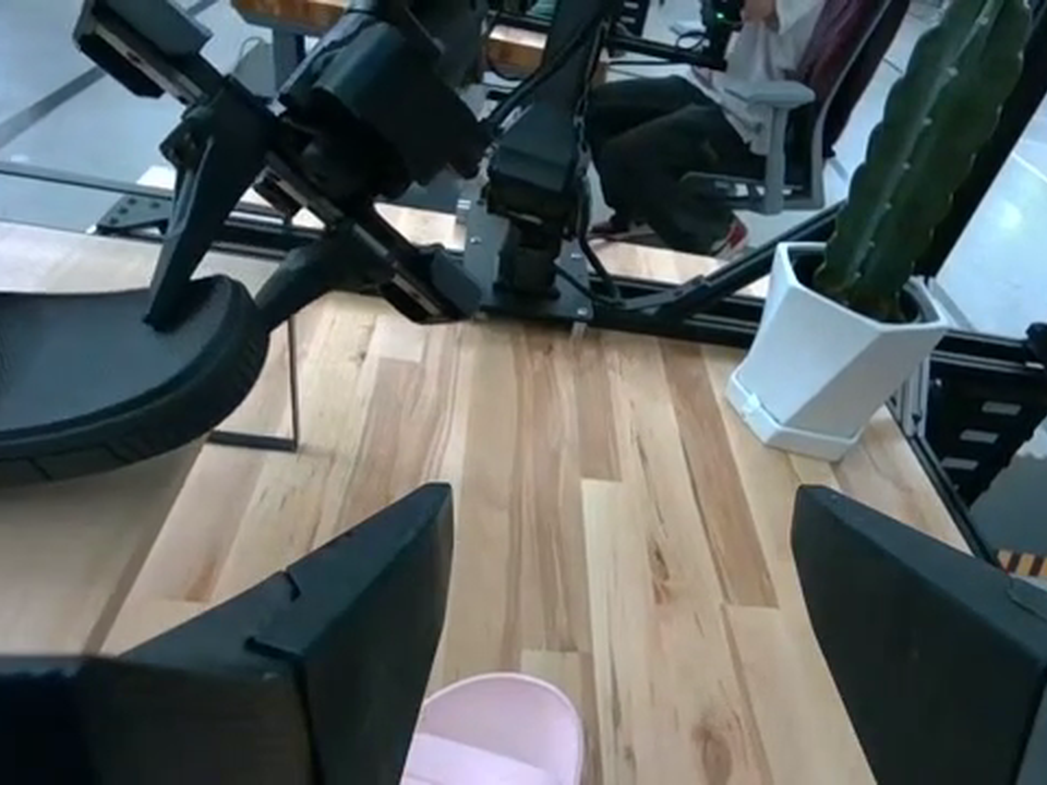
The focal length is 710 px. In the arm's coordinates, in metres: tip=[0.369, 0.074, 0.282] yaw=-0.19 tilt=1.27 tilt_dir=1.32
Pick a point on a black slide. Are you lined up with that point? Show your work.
Black slide: at (33, 391)
Going straight down, the gripper lands: below the picture
Error right in the picture ≈ -0.197 m
Error up in the picture ≈ 0.135 m
Picture right, in the arm's axes = (cos(yaw), sin(yaw)) = (cos(-0.19), sin(-0.19)) = (0.982, -0.189)
Picture up, in the arm's axes = (-sin(yaw), cos(yaw)) = (0.189, 0.982)
Move = error right × picture right + error up × picture up = -0.197 × (0.982, -0.189) + 0.135 × (0.189, 0.982) = (-0.168, 0.170) m
Target = tip + move = (0.369, 0.074) + (-0.168, 0.170) = (0.201, 0.244) m
Distance to move = √((-0.168)² + 0.170²) = 0.239 m
Lined up (within 0.02 m)? 0.239 ≥ 0.02, so no
